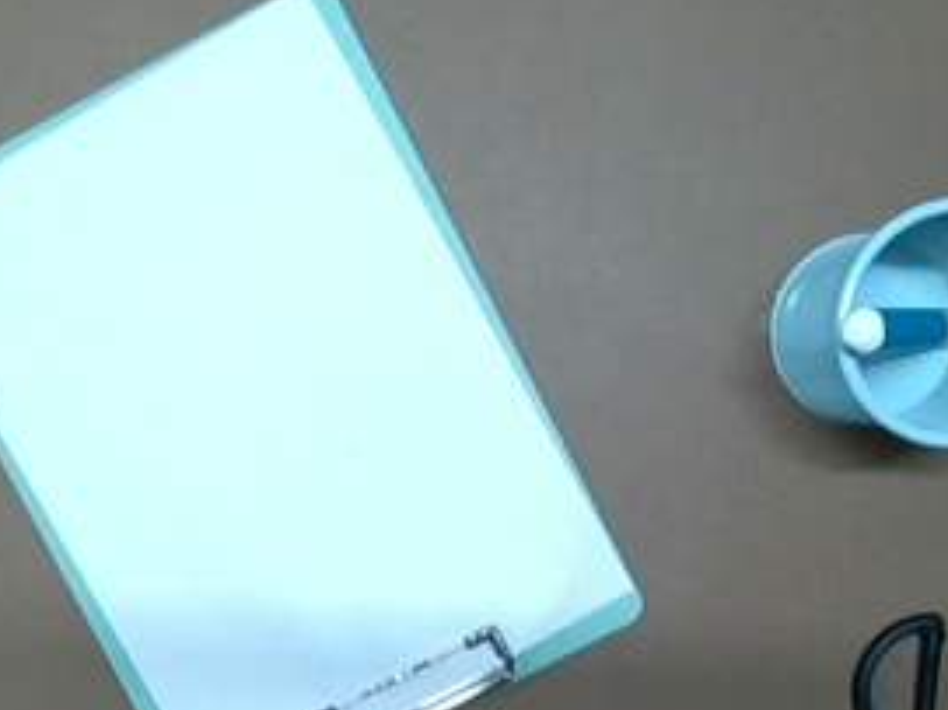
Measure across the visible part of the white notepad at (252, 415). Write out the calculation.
Actual span ≈ 21.8 cm
Opposite edges: (41, 527), (483, 293)
Span in the image = √((483 − 41)² + (527 − 293)²) = 500 px
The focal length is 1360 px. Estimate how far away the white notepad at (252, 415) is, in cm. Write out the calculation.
Distance from the camera = focal length × actual span ÷ span in the image = 1360 × 21.8 ÷ 500 = 59.3 cm
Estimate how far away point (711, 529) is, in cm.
59.1
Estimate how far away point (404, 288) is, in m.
0.583
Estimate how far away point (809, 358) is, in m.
0.535
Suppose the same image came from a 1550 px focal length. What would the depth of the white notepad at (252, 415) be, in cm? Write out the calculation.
Distance from the camera = focal length × actual span ÷ span in the image = 1550 × 21.8 ÷ 500 = 67.6 cm
